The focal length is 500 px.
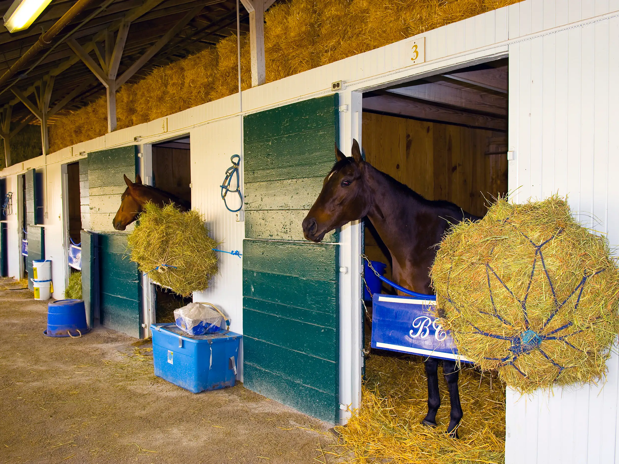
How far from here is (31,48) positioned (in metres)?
4.80

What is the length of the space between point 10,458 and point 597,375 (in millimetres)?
3003

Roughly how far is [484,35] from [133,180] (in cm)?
420

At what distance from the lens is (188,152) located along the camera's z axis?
23.7ft

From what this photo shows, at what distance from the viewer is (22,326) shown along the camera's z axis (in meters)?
6.32

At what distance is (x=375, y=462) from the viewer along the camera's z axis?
269 centimetres

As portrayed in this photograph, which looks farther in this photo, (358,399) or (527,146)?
(358,399)

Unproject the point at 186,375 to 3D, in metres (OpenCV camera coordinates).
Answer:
(-0.97, 1.13, 3.91)

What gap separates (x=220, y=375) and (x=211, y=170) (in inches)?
68.7

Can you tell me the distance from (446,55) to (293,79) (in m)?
1.25

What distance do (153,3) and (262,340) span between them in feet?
10.6

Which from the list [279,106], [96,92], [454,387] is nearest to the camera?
[454,387]

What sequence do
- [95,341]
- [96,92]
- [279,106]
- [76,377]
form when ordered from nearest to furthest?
1. [279,106]
2. [76,377]
3. [95,341]
4. [96,92]

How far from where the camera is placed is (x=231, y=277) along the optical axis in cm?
421

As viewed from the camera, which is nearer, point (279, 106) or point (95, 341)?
point (279, 106)

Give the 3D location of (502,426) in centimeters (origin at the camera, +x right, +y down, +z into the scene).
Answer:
(115, 116, 299)

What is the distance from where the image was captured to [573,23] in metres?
2.05

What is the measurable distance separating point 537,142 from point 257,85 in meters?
2.25

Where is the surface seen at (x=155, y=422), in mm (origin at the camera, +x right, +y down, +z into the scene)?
(-1027, 1266, 3320)

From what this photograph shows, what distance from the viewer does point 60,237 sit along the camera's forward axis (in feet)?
25.9

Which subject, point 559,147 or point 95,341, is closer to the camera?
point 559,147

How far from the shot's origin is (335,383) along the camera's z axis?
125 inches

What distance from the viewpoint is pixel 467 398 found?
3407mm
